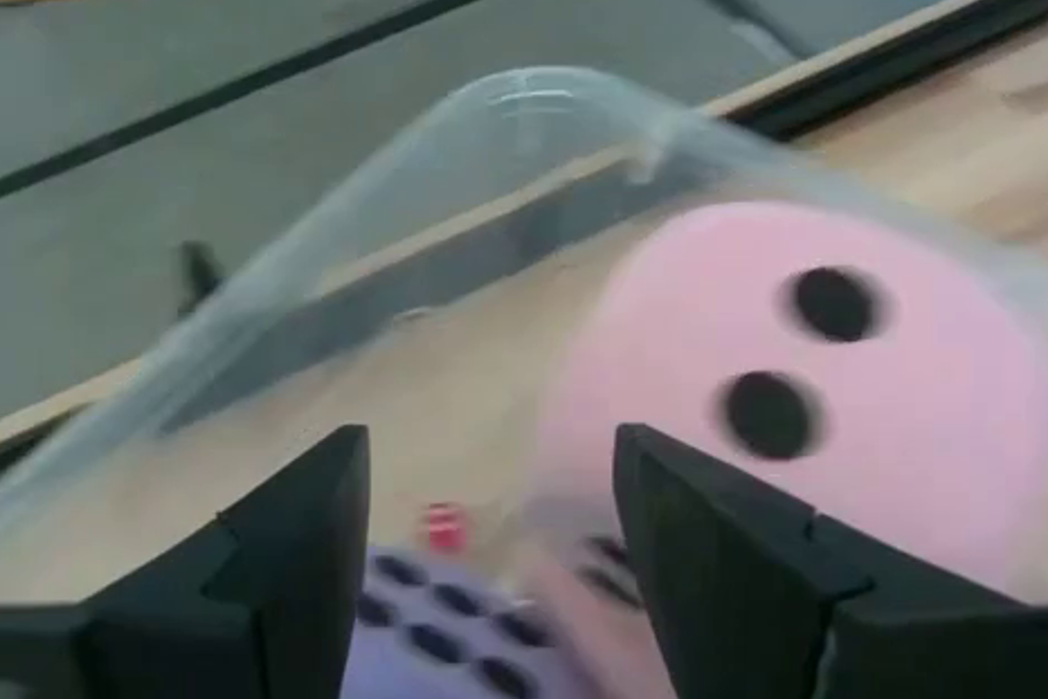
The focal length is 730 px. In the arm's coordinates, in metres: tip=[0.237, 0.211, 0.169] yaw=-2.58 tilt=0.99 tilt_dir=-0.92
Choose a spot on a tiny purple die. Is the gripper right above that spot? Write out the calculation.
Tiny purple die: at (457, 655)
Spot straight below the gripper: (526, 638)
Offset right in the picture ~ -0.017 m
Offset up in the picture ~ -0.008 m
Picture right, in the arm's axes = (cos(yaw), sin(yaw)) = (cos(-2.58), sin(-2.58)) = (-0.846, -0.533)
Picture up, in the arm's axes = (-sin(yaw), cos(yaw)) = (0.533, -0.846)
Move = offset right * picture right + offset up * picture up = -0.017 * (-0.846, -0.533) + (-0.008) * (0.533, -0.846) = (0.010, 0.016) m
New position = tip + move = (0.237, 0.211) + (0.010, 0.016) = (0.247, 0.227) m
Distance to move = sqrt(0.010**2 + 0.016**2) = 0.019 m
Lined up (within 0.02 m)? 0.019 < 0.02, so yes
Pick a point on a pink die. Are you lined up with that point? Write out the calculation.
Pink die: at (797, 340)
Spot straight below the gripper: (526, 638)
Offset right in the picture ~ 0.053 m
Offset up in the picture ~ 0.024 m
Picture right, in the arm's axes = (cos(yaw), sin(yaw)) = (cos(-2.58), sin(-2.58)) = (-0.846, -0.533)
Picture up, in the arm's axes = (-sin(yaw), cos(yaw)) = (0.533, -0.846)
Move = offset right * picture right + offset up * picture up = 0.053 * (-0.846, -0.533) + 0.024 * (0.533, -0.846) = (-0.032, -0.049) m
New position = tip + move = (0.237, 0.211) + (-0.032, -0.049) = (0.205, 0.162) m
Distance to move = sqrt((-0.032)**2 + (-0.049)**2) = 0.059 m
Lined up (within 0.02 m)? 0.059 >= 0.02, so no
